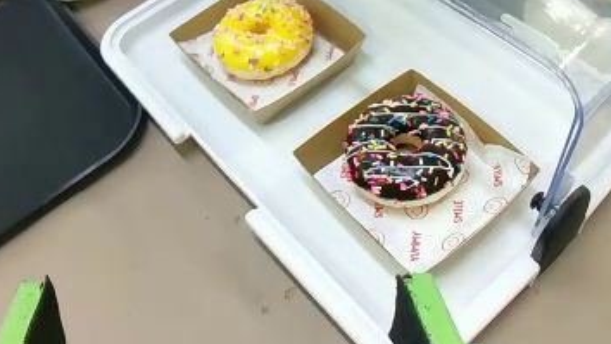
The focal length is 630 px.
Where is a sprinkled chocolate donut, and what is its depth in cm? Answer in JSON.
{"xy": [406, 146], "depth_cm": 47.4}
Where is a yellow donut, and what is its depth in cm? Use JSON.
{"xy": [263, 37], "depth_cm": 54.7}
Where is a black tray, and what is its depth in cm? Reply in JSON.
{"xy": [2, 114], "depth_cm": 62.5}
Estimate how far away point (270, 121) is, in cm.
54.4
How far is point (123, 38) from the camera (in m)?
0.621
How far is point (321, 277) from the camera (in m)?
0.431
